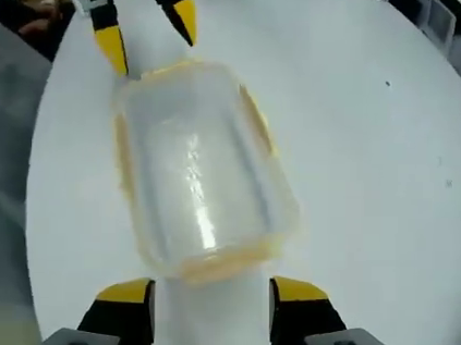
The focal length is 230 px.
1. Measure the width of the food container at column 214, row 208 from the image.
Somewhere near 16.4 cm.
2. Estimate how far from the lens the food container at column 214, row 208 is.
The depth is 22.0 cm.
